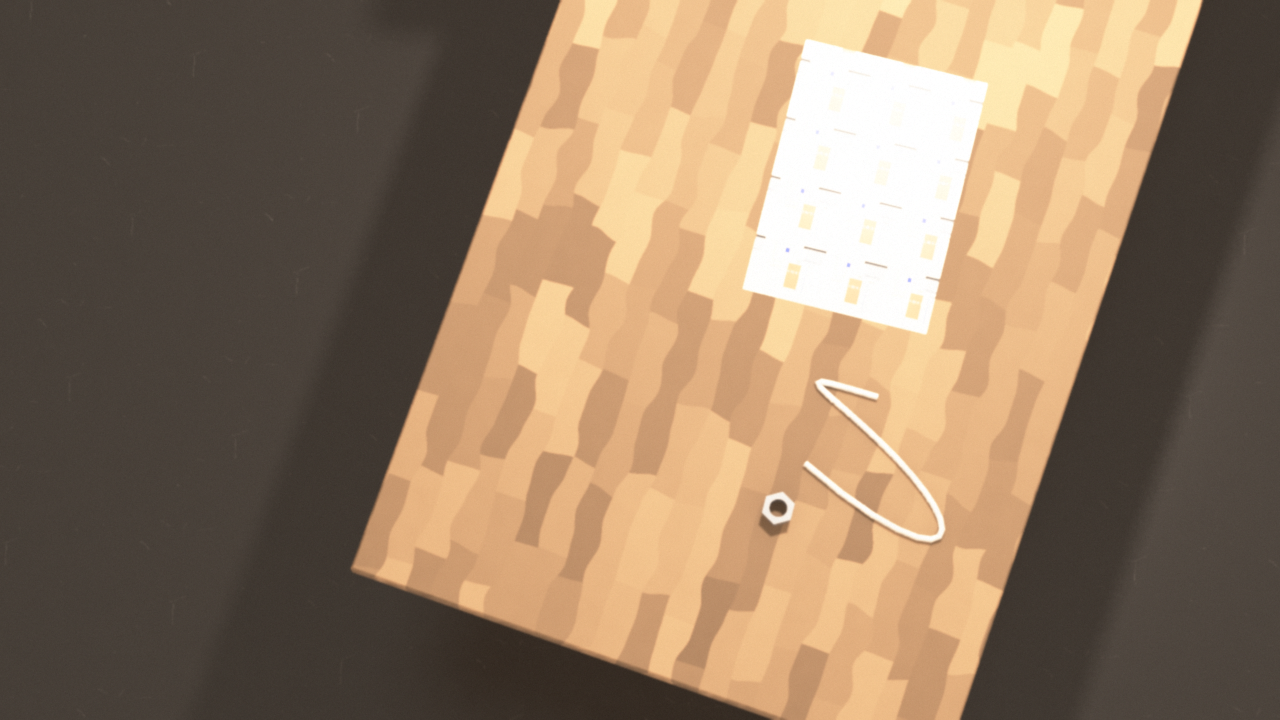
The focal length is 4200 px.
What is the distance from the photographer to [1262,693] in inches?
206.53

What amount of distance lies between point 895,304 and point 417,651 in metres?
0.912

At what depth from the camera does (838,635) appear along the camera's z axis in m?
4.608

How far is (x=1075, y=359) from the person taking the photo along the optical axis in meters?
4.668

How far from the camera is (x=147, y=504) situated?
529.3 cm

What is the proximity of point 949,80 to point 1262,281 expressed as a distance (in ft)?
2.595

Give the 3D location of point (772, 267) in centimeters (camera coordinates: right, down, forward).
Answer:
(14.8, -10.3, 468.9)

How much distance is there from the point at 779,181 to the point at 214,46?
3.333 ft

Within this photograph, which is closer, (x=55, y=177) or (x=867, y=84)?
(x=867, y=84)

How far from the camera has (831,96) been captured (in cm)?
472.7

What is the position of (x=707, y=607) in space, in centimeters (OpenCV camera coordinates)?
(7.4, 27.2, 461.4)

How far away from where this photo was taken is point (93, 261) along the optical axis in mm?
5355

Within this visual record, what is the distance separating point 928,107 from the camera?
4725 millimetres

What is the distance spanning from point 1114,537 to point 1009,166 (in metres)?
0.745

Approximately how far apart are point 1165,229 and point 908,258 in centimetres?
76.9

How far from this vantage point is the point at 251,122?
5.391 metres

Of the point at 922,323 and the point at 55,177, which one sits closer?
the point at 922,323

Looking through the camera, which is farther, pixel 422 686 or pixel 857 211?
pixel 422 686

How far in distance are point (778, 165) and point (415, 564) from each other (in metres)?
0.606

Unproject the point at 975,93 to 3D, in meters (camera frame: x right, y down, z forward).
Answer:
(0.378, -0.300, 4.728)

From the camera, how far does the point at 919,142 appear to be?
471.7 cm
